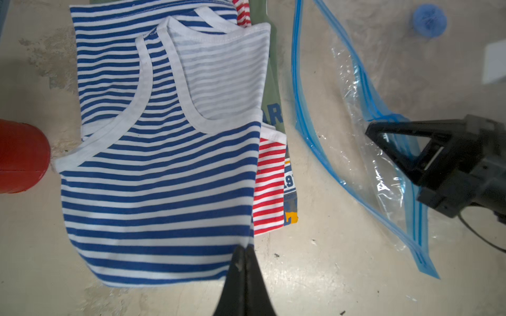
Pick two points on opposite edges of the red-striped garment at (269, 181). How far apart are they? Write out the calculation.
True size ≈ 11.9 cm
Edges: (268, 231), (271, 126)
Size in the image = sqrt((271 - 268)^2 + (231 - 126)^2) = 105 px
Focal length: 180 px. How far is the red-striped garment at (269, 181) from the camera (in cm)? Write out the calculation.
Distance from the camera = focal length * true size / size in the image = 180 * 11.9 / 105 = 20.4 cm
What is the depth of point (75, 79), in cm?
26.1
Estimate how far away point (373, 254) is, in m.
0.25
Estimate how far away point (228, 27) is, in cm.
21.4
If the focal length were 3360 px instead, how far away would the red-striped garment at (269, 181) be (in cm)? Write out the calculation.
Distance from the camera = focal length * true size / size in the image = 3360 * 11.9 / 105 = 380.8 cm
